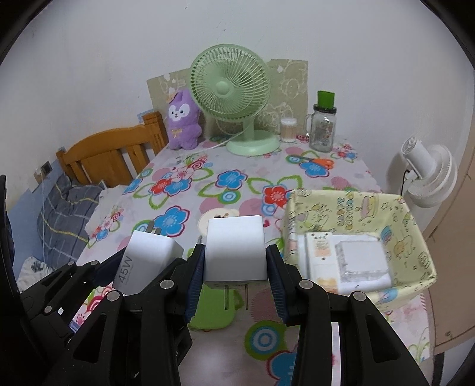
Q: If I drag the white remote straight toward the purple plush, which way does it move in the image, left or right?
A: left
Q: To move the white remote toward the frame edge it is already nearest, should the wrist yaw right or left?
A: left
Q: After exchanging the positions of the plain white charger and the purple plush, would the camera see the purple plush as the more distant of the two?
A: no
Q: If a slot were cut just big enough for the plain white charger to pass through lying flat, could the purple plush also pass through it?
A: no
Q: If you need the longer item, which of the plain white charger or the purple plush should you not choose?
A: the plain white charger
